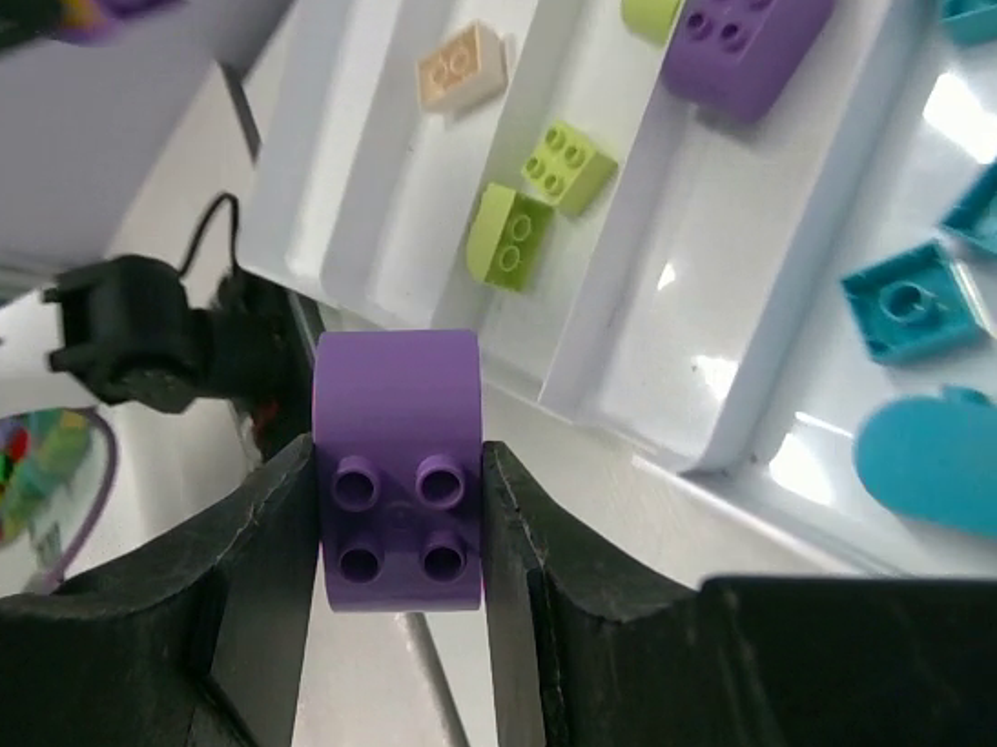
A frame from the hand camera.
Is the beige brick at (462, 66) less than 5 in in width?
yes
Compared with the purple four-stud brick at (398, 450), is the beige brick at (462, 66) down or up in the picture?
up
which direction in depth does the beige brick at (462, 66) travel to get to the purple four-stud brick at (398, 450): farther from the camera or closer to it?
closer
